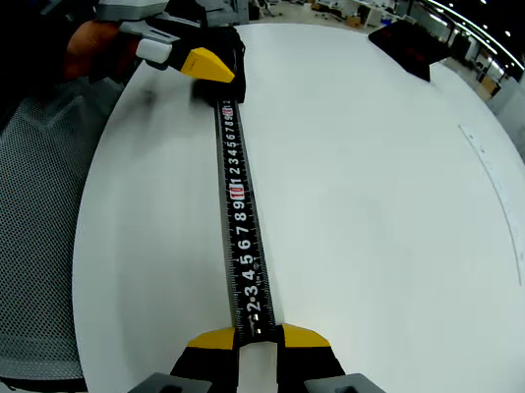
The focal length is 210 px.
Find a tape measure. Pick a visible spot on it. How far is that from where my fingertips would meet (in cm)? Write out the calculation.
Where the fingertips would meet: at (265, 317), depth ≈ 12.5 cm
Tape measure: at (247, 268), depth ≈ 12.3 cm
Ahead = object depth - fingertip depth = 12.3 - 12.5 = -0.2 cm
Right of the fingertips ≈ -1.2 cm
Down from the fingertips ≈ -3.4 cm
Straight-line distance = √(ahead² + right² + down²) = √((-0.2)² + (-1.2)² + (-3.4)²) = 3.6 cm
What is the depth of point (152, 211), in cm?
15.5
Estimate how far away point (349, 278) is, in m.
0.132
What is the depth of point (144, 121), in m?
0.197
